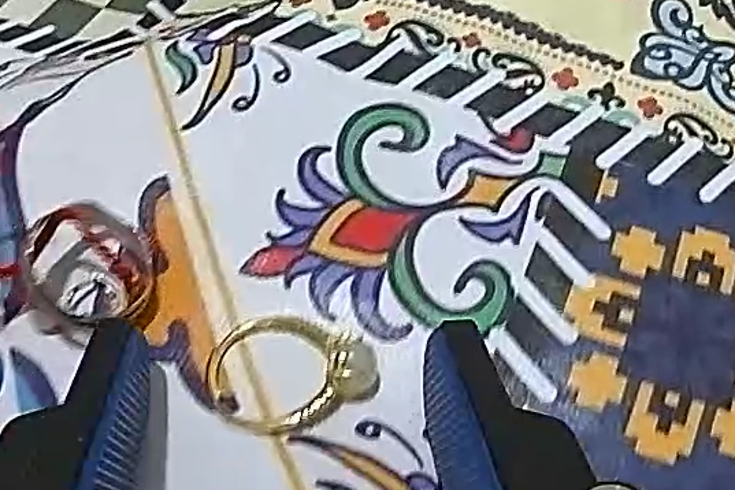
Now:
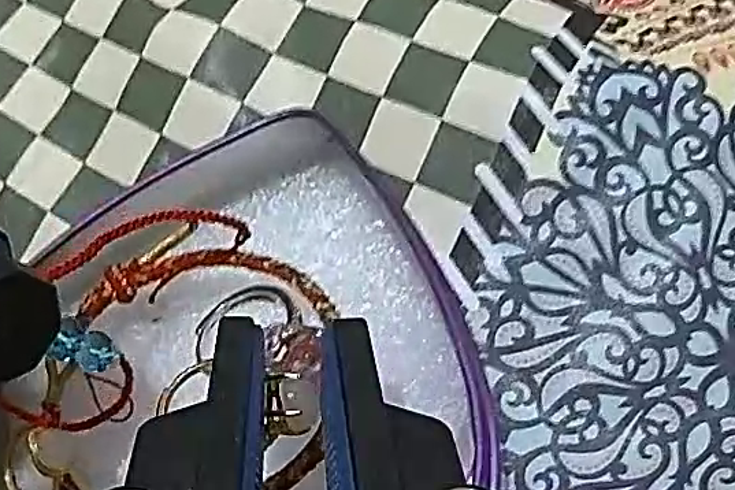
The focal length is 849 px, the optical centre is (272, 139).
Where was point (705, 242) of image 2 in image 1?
out of view
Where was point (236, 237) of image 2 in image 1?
out of view
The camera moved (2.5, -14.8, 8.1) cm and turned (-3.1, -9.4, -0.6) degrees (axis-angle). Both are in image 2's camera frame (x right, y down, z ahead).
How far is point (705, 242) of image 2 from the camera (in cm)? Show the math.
Same point in image 1: out of view, so can't triangulate
Depth ≈ 15.2 cm
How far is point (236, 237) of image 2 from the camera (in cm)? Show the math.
Same point in image 1: out of view, so can't triangulate
Depth ≈ 15.9 cm
